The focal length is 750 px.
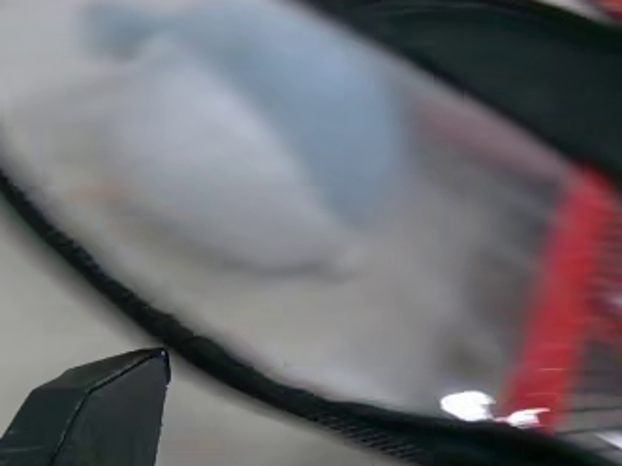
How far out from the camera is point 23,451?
0.069 meters

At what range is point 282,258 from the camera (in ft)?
0.640

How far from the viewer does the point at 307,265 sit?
201 millimetres

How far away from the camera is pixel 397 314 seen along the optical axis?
195mm

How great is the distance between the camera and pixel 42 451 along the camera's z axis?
6.9 centimetres

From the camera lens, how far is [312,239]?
196mm

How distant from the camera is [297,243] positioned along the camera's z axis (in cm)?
19.5

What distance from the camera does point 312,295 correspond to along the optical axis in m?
0.194
